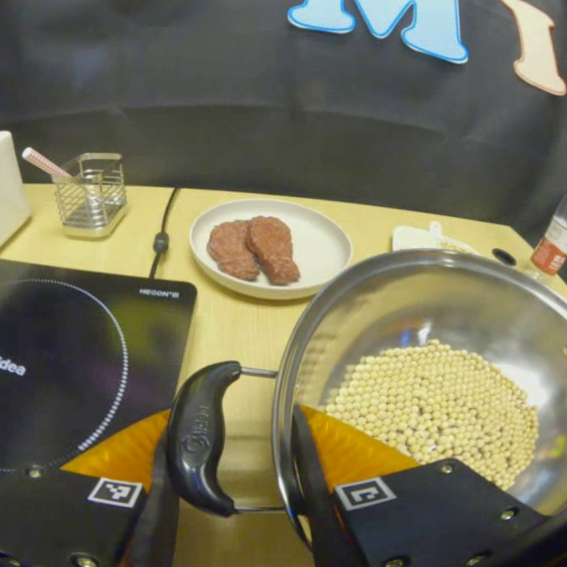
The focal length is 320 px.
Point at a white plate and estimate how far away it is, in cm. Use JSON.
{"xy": [321, 242], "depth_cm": 45.9}
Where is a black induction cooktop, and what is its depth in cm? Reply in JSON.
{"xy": [39, 351], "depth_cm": 20.1}
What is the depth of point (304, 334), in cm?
15.4
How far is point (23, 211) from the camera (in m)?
0.44
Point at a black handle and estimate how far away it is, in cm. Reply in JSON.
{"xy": [196, 423], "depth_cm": 10.2}
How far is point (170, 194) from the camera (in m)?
0.59
